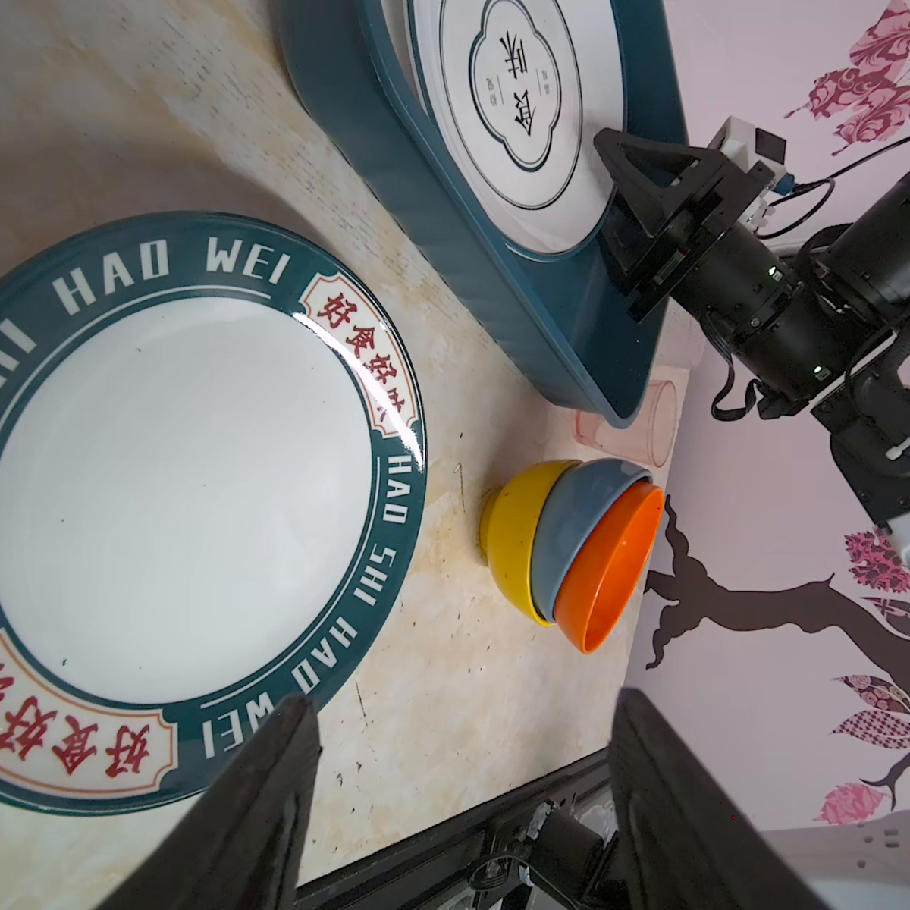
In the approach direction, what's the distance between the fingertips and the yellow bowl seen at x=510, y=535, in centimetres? 20.9 centimetres.
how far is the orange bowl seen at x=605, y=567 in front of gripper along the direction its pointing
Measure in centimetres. 16.6 centimetres.
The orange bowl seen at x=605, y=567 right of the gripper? Yes.
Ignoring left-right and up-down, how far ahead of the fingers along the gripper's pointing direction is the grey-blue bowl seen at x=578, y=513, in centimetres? 19.2 centimetres.
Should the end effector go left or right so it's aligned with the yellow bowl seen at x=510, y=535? Right.
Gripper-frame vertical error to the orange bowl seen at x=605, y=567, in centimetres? 10.6 centimetres down.
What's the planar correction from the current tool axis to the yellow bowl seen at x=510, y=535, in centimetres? 3.9 centimetres to the right and 11.7 centimetres down.
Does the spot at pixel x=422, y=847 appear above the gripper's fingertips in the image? No.
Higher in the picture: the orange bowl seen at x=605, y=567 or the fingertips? The orange bowl seen at x=605, y=567.
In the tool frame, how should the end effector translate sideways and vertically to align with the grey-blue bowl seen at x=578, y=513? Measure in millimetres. 77 millimetres to the right and 89 millimetres down.
